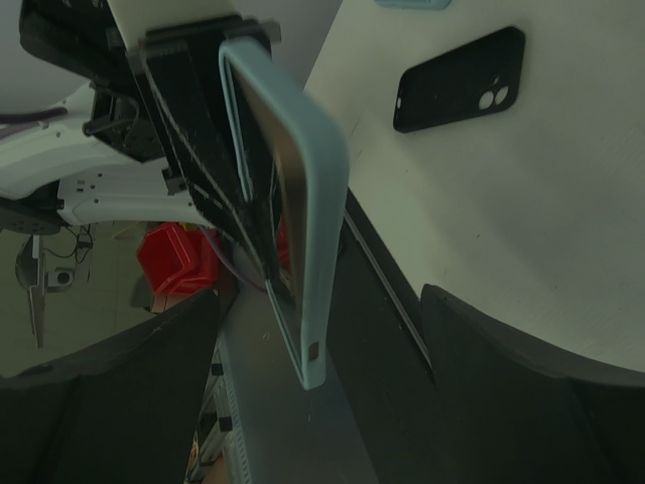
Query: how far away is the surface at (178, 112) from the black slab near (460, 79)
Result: It's about 308 mm.
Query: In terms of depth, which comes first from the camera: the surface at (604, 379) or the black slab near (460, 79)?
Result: That's the surface at (604, 379).
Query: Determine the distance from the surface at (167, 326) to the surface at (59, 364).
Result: Close to 27 mm.
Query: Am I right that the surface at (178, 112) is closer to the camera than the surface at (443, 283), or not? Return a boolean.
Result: true
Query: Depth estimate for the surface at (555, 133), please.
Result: It's 308 mm away.
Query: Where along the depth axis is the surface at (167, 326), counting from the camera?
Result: Its depth is about 102 mm.
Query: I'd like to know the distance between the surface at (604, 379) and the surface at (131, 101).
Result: 316 mm or so.
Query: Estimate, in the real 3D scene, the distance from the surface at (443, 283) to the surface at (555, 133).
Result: It's about 161 mm.
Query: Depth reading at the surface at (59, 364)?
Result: Depth: 79 mm.
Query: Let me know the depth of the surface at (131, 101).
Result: Roughly 284 mm.
